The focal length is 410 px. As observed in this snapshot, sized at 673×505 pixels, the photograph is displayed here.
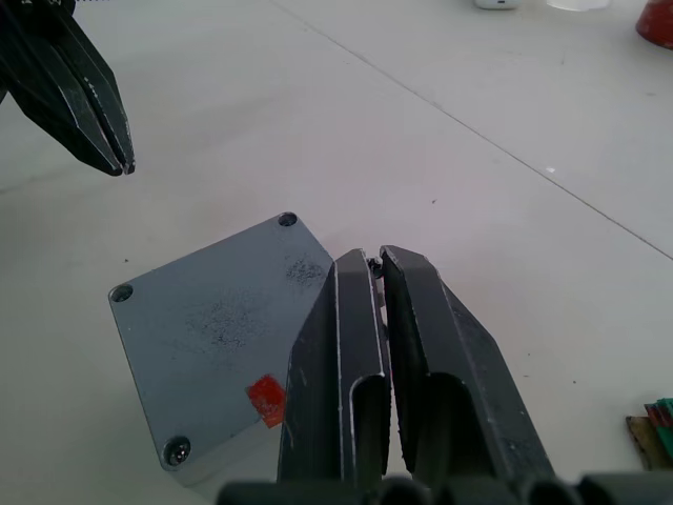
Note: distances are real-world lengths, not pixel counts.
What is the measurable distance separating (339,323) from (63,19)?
0.160m

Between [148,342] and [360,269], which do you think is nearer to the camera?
[360,269]

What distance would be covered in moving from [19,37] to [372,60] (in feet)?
1.017

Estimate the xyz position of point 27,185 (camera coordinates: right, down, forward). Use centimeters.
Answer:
(-20.5, -4.2, 27.0)

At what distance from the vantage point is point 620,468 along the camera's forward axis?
15.2cm

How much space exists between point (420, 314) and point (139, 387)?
95mm

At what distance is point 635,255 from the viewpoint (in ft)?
0.751

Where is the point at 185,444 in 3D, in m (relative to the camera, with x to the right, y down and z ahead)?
(-0.041, 0.053, 0.112)

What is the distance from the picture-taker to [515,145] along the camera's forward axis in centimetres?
29.6

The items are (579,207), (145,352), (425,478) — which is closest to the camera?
(425,478)

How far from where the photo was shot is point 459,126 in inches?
12.44

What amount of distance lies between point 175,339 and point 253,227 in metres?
0.056

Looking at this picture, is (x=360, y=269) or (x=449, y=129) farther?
(x=449, y=129)

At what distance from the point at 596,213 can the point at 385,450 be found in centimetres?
24.8

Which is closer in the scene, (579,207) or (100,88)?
(100,88)

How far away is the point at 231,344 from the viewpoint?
0.132 meters

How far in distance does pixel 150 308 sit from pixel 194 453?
0.054m

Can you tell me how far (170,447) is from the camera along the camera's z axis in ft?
0.363

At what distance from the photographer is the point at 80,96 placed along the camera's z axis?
14.3 centimetres

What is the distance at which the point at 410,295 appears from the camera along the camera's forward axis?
7.3cm

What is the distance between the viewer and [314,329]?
0.070m

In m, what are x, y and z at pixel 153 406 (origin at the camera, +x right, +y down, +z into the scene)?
(-0.053, 0.045, 0.118)

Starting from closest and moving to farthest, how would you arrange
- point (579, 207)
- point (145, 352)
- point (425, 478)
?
point (425, 478)
point (145, 352)
point (579, 207)
